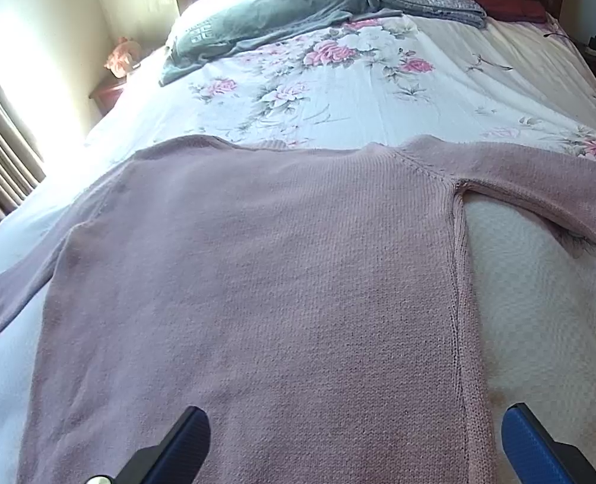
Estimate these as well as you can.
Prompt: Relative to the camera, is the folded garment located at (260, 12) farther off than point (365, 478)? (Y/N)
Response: Y

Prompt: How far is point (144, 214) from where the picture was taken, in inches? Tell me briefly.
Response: Measured from the camera, point (144, 214) is 15.5 in away.

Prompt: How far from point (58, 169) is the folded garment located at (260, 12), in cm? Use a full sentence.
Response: The actual distance between the folded garment located at (260, 12) and point (58, 169) is close to 78.9 cm.

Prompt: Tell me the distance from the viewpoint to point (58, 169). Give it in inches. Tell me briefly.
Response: Looking through the camera, point (58, 169) is about 31.5 in away.

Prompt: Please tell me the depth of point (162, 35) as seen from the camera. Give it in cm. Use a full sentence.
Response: Relative to the camera, point (162, 35) sits at a depth of 164.0 cm.

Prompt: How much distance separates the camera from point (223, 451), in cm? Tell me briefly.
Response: The range from the camera to point (223, 451) is 20.8 cm.

